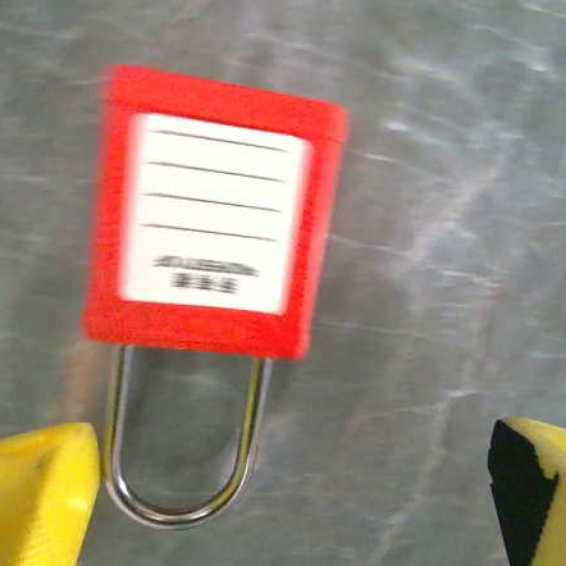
Question: left or right of the gripper, the red padlock located at [209, 214]? Use a full sentence.
Answer: For alignment with the red padlock located at [209, 214], the direction of travel is left.

Question: Looking down the gripper's axis, how far ahead of the tips is the red padlock located at [209, 214]? Use a full sentence.
Answer: Along the gripper's pointing direction, the red padlock located at [209, 214] lies ahead of the fingertips by 8 mm.

